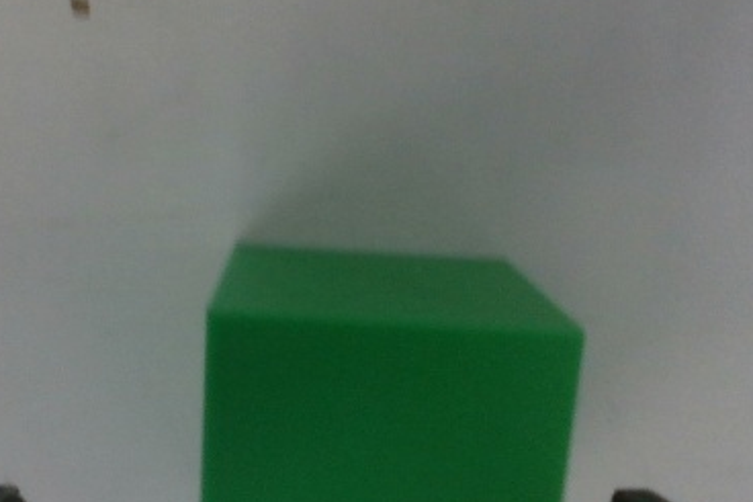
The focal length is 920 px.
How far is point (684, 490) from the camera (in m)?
0.176
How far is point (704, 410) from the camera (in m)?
0.172
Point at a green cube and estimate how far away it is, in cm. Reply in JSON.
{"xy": [389, 451], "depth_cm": 12.2}
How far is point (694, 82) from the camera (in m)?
0.158
